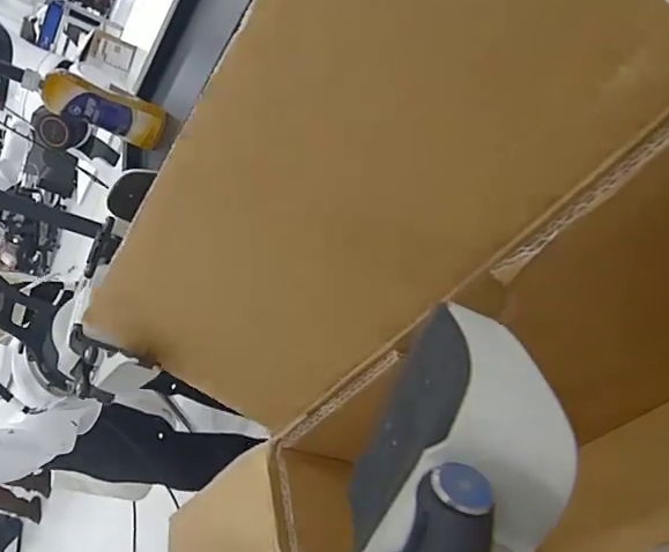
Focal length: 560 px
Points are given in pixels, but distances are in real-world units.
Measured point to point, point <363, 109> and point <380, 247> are 5.6 cm apart.
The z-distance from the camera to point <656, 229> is 22.1 cm.
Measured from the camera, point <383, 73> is 19.0 cm away.
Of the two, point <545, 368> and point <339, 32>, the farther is point <545, 368>.
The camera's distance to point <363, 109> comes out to 19.6 cm.
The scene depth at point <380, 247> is 22.7 cm.
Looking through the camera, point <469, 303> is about 23.8 cm away.
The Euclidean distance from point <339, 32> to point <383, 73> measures 1.9 cm.
